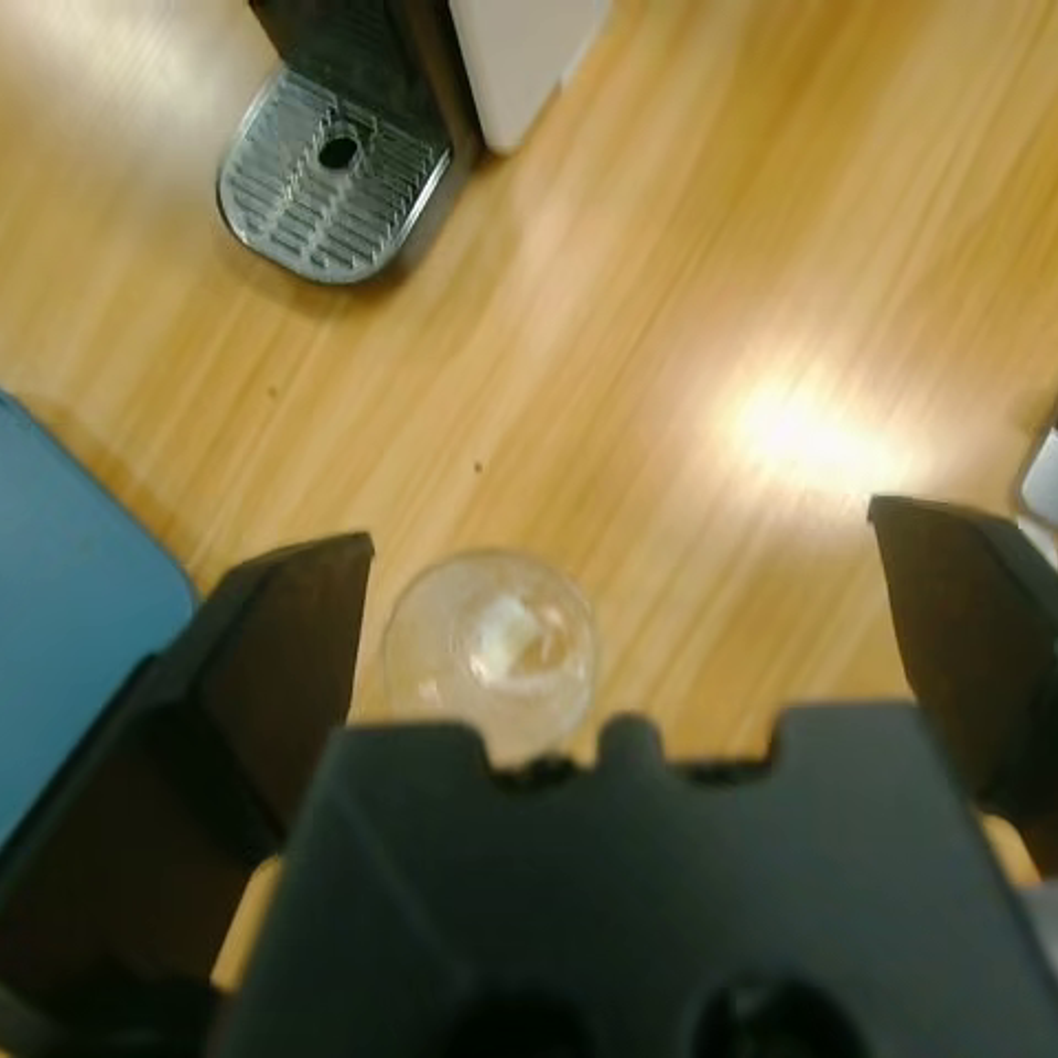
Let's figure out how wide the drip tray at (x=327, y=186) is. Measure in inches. about 3.3 inches
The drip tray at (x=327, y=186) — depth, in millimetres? about 272 millimetres
